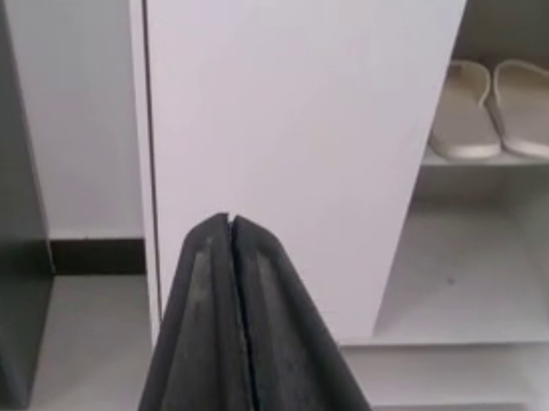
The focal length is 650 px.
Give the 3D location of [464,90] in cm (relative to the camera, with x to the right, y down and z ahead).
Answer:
(22.6, -13.8, 87.2)

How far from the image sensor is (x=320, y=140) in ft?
2.177

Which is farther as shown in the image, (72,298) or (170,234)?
(72,298)

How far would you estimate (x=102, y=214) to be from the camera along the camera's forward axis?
42.01 inches

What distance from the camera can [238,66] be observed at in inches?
23.62

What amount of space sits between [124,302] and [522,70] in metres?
0.661

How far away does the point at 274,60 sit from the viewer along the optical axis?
1.978 ft

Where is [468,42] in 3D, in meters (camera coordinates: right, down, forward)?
(0.251, -0.214, 0.954)

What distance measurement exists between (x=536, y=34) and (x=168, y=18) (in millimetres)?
604

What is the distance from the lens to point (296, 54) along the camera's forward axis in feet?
1.976

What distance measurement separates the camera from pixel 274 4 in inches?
22.44

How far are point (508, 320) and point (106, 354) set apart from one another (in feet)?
1.888

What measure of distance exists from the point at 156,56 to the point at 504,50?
22.45 inches

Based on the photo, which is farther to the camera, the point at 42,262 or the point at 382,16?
the point at 42,262

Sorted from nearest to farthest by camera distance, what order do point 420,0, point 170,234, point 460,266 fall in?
1. point 420,0
2. point 170,234
3. point 460,266

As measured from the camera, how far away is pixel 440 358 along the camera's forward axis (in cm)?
100.5

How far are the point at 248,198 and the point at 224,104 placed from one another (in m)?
0.115

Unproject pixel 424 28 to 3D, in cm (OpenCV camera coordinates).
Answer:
(12.3, -14.9, 60.5)

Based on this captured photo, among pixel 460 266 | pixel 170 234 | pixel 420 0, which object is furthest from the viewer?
pixel 460 266

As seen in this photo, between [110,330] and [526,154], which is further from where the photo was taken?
[110,330]

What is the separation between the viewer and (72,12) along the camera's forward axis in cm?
86.0

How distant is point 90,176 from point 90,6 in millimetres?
270

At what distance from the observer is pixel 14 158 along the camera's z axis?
34.15 inches
